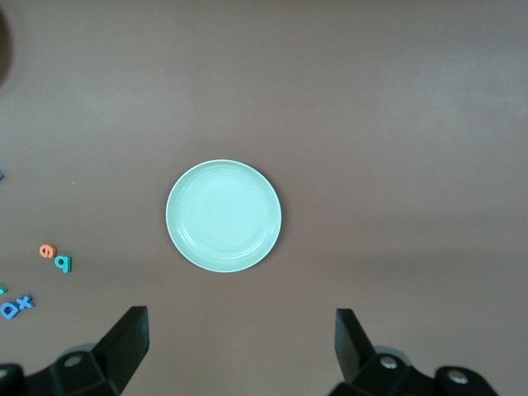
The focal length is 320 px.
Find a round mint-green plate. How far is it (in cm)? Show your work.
Position in the image: (223, 214)
Edge pixels: (166, 215), (280, 215)
Apparent size = 280 - 166 = 114 px
Real size ≈ 19.8 cm
Depth = focal length · real size / apparent size = 320 · 19.8 / 114 = 55.6 cm
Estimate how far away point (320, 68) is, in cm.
52.7
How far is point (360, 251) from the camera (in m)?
0.572
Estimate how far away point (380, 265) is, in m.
0.575
